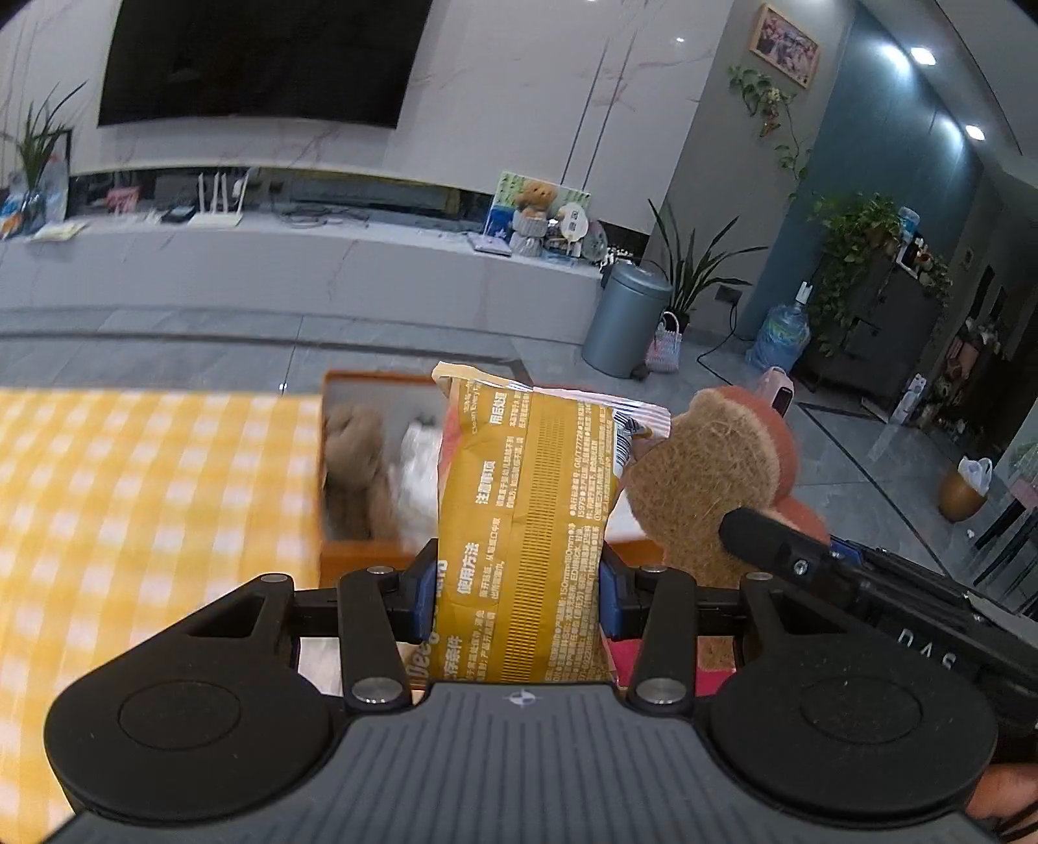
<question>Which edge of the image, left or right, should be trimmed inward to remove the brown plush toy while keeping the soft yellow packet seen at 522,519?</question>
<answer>left</answer>
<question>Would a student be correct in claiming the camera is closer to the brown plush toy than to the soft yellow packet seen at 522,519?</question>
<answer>no</answer>
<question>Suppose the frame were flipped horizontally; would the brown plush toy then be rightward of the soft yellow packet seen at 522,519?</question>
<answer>yes</answer>
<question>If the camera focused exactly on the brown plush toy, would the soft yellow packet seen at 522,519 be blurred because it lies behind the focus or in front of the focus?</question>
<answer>in front of the focus</answer>
